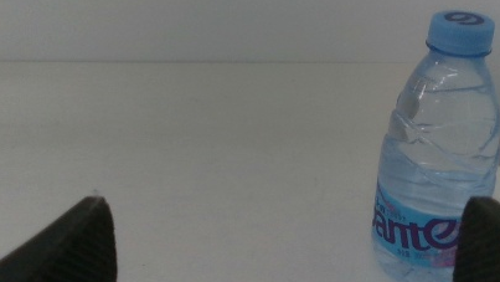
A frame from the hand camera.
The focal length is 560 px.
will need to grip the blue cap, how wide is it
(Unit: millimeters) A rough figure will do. Around 29 millimeters, I'd say.
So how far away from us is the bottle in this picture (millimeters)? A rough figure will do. Depth: 295 millimeters.
